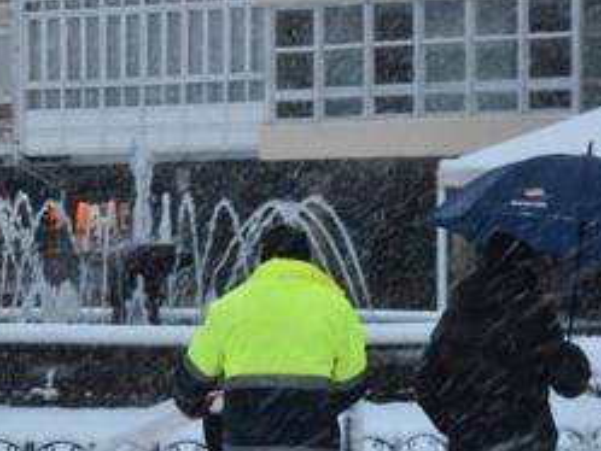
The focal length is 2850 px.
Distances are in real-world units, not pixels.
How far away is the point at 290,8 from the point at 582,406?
23.6 metres

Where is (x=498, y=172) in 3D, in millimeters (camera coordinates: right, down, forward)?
(1003, -269, 14476)

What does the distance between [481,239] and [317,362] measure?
1.90 metres

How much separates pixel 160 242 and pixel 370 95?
2017 cm

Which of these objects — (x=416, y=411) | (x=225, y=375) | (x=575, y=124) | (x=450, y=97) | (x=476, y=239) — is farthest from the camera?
(x=450, y=97)

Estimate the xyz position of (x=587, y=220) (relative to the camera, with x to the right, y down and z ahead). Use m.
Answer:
(1.45, -0.02, 14.39)

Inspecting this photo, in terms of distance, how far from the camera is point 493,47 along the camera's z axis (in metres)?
47.2

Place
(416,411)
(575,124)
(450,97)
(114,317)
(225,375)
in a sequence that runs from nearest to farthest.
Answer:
(225,375), (416,411), (114,317), (575,124), (450,97)

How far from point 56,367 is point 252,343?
13.8 m

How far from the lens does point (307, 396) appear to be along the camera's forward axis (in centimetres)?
1136

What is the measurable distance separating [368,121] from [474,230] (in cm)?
3379

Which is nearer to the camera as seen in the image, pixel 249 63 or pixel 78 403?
pixel 78 403

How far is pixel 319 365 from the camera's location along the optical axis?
37.4 feet

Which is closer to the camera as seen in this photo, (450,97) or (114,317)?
(114,317)

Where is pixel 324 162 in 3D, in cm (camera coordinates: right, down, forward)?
(43, -112, 5083)

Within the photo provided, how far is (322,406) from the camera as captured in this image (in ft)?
37.4

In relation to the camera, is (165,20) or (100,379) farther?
(165,20)

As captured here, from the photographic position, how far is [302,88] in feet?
163

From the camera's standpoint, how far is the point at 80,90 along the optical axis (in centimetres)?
5382

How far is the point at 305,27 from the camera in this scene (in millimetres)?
49666

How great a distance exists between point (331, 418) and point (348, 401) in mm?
163

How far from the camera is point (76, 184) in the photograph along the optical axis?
182ft

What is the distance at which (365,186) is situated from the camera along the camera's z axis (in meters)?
50.4
